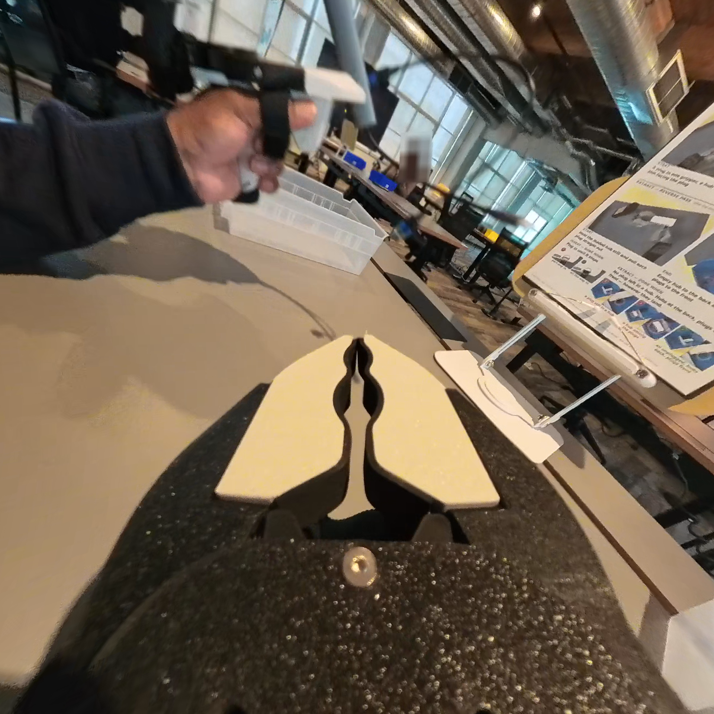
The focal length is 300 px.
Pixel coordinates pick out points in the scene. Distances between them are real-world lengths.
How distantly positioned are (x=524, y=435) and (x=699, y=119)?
0.514 metres

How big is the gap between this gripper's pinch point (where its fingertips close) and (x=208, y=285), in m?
0.305

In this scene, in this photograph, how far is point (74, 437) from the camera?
0.623 ft

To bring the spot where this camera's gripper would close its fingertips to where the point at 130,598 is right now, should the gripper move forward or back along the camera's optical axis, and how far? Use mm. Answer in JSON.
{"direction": "back", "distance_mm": 96}

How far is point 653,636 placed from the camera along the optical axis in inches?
11.33

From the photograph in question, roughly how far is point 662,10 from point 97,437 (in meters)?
5.853

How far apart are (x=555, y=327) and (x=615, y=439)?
6.915 feet

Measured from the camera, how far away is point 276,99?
0.242 m

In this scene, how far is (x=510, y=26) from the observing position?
4239 millimetres

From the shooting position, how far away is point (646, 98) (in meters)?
3.040

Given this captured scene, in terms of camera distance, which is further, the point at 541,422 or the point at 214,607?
the point at 541,422

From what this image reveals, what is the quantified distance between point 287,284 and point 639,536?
60.9 centimetres

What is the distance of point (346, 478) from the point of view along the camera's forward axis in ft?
0.241

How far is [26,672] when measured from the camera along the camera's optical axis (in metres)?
0.122

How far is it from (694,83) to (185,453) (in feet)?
20.313

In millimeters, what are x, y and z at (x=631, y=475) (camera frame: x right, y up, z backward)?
(2256, -973, -2461)

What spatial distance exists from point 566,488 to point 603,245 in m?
0.372

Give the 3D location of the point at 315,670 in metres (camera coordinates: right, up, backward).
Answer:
(-0.005, -0.041, -0.040)

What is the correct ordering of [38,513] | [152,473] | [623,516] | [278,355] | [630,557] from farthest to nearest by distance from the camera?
[623,516] → [630,557] → [278,355] → [152,473] → [38,513]

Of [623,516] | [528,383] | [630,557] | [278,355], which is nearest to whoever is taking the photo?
[278,355]

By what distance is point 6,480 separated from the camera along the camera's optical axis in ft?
0.528

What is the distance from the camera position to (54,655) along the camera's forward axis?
127mm

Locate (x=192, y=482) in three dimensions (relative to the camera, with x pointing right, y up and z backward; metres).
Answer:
(-0.036, -0.028, -0.066)

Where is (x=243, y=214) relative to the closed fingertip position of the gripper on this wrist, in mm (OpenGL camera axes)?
(-185, 223, -341)

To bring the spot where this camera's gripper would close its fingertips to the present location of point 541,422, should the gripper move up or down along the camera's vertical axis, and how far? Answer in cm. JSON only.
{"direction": "down", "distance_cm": 11.2}

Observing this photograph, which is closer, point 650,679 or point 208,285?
point 650,679
